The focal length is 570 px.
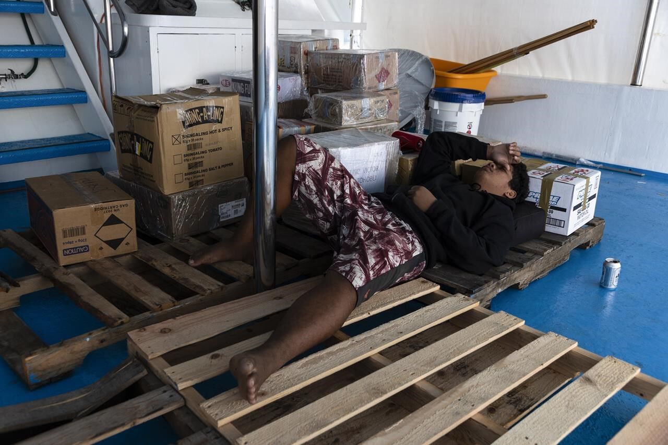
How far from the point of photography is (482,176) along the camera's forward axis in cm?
271

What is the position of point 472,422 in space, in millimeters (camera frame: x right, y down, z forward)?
(393, 571, 1623)

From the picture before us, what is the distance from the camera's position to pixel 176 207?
270cm

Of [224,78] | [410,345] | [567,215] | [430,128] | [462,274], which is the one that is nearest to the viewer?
[410,345]

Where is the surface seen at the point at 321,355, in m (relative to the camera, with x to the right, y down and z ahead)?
(-0.04, 0.41, 1.78)

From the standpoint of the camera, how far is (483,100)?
15.6 ft

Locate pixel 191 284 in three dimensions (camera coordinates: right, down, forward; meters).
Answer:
(-0.58, 0.25, 2.31)

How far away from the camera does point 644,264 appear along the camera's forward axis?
10.1 ft

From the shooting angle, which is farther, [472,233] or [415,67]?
[415,67]

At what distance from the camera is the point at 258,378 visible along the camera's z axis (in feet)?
5.02

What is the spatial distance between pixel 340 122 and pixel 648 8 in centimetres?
330

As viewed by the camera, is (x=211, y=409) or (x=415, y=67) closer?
(x=211, y=409)

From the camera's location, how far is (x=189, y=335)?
1848 mm

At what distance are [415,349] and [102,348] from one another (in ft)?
3.73

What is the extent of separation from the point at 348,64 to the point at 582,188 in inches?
65.4

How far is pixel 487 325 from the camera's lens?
6.75 ft

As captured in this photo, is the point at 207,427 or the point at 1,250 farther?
the point at 1,250

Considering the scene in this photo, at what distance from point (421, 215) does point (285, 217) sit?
3.30 ft

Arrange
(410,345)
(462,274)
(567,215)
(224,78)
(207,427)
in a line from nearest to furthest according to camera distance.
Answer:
(207,427) < (410,345) < (462,274) < (567,215) < (224,78)

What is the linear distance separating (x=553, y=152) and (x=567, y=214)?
2.97m

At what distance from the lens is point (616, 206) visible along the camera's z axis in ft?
13.5

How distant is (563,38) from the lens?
5250mm

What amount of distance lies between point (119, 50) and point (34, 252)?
1540 millimetres
